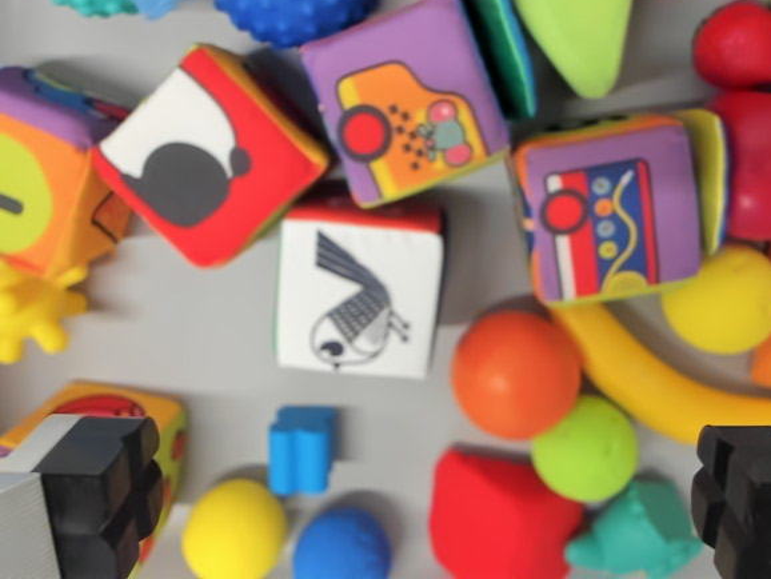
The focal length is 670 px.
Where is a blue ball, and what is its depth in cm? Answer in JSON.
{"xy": [342, 544], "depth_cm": 40.4}
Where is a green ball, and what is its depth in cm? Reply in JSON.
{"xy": [584, 458], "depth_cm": 37.8}
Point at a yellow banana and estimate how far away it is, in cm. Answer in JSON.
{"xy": [664, 399], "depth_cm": 38.8}
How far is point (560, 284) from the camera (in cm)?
32.9
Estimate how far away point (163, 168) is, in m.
0.314
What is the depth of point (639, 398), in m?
0.390
